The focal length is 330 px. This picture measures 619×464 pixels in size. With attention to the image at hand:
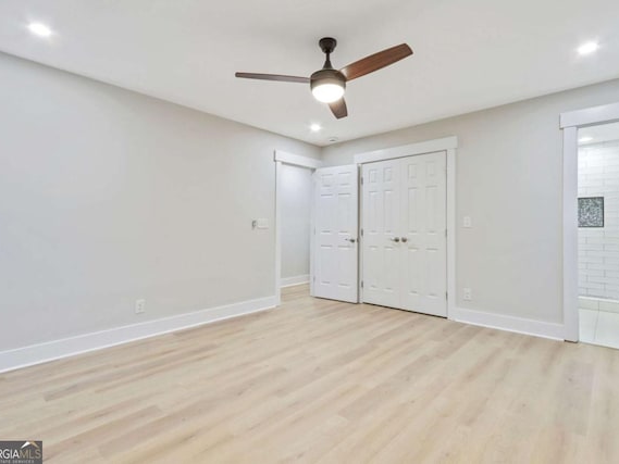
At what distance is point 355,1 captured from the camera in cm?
199

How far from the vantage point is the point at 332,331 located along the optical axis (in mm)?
3540

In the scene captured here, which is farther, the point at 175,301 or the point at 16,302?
the point at 175,301

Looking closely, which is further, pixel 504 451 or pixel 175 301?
pixel 175 301

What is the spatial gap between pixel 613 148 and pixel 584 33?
3.12 m

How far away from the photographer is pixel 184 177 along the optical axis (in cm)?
375

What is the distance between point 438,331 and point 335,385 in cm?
168

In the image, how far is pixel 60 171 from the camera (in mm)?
2932

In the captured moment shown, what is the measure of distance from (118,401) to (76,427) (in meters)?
0.29

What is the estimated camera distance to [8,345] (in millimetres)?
2688

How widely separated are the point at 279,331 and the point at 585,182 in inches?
191

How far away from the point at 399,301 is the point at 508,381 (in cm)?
212

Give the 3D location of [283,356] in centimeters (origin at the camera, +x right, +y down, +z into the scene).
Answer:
(-22, 109, 287)

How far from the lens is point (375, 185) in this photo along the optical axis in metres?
4.73

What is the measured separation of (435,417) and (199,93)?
3474mm

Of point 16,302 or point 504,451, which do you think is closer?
point 504,451

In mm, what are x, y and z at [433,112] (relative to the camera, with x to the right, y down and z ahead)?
(1481, -1424, 3853)

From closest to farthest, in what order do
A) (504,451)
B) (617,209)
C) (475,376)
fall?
1. (504,451)
2. (475,376)
3. (617,209)

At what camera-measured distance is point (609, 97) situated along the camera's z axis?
2989 mm

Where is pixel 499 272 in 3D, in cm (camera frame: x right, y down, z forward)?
(215, 45, 362)

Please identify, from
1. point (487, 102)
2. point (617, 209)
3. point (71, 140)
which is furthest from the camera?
point (617, 209)

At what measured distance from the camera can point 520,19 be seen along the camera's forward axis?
2128mm

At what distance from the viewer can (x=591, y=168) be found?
4594 millimetres
